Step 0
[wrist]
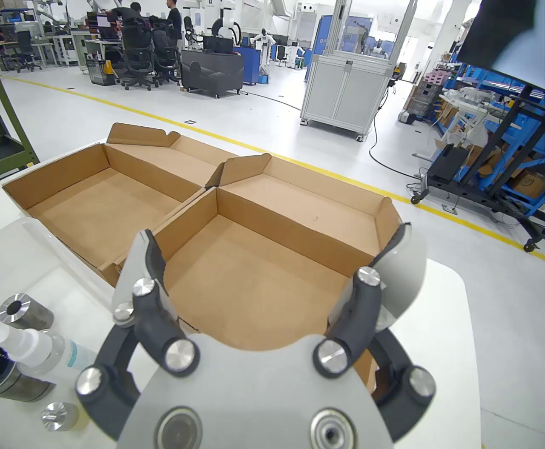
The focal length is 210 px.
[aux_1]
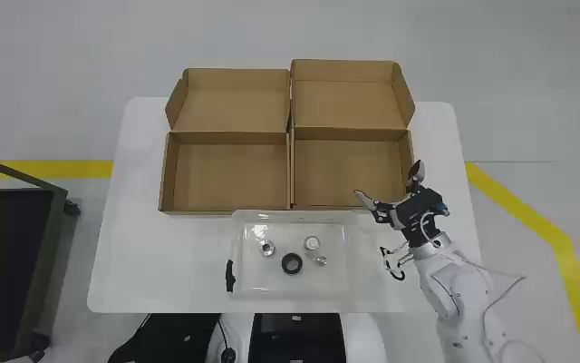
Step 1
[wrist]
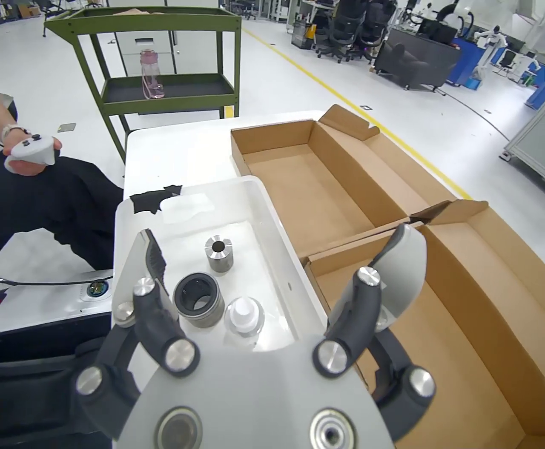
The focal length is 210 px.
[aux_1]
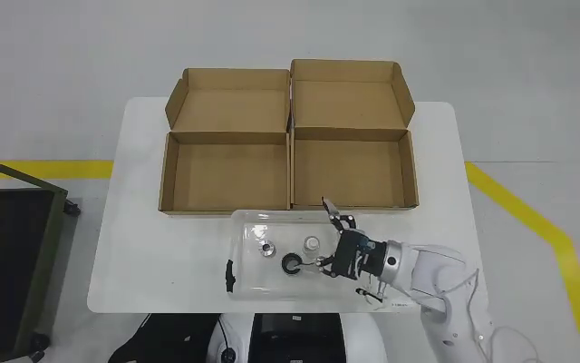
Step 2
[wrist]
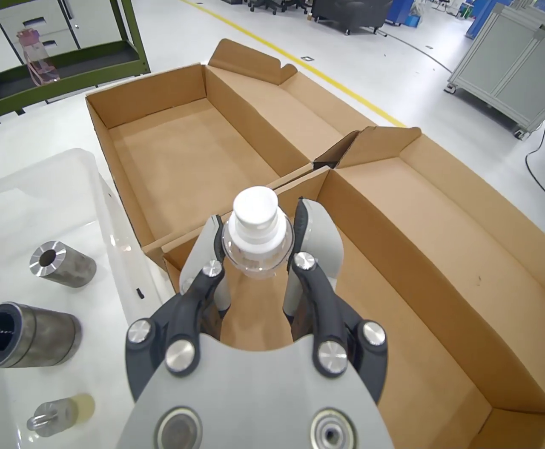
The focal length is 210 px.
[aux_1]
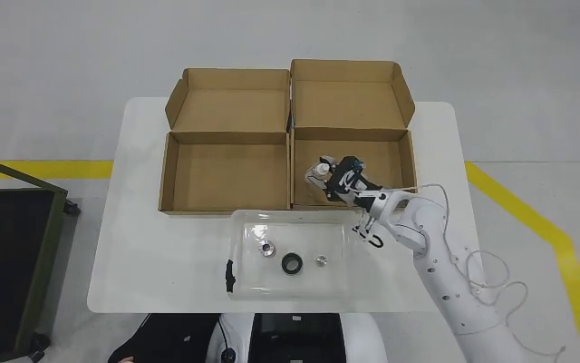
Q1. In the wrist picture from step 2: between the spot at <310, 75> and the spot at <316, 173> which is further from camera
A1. the spot at <310, 75>

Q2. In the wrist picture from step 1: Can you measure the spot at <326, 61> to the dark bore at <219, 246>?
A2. 4.01 m

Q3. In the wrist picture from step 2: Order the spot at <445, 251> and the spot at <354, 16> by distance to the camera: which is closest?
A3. the spot at <445, 251>

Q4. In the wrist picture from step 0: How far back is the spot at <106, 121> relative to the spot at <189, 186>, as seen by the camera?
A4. 1.74 m

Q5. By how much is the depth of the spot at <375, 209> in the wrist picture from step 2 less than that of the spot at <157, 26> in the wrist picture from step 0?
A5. 2.88 m

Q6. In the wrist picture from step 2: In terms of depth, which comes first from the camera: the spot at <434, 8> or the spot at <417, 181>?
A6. the spot at <417, 181>

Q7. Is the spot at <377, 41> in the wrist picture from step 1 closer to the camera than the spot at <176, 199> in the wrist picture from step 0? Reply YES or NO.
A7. NO

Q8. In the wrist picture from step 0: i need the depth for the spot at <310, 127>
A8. 2.67 m

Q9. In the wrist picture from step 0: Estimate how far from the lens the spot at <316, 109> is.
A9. 2.45 m

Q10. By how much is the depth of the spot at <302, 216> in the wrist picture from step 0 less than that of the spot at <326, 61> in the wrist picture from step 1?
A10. 2.82 m

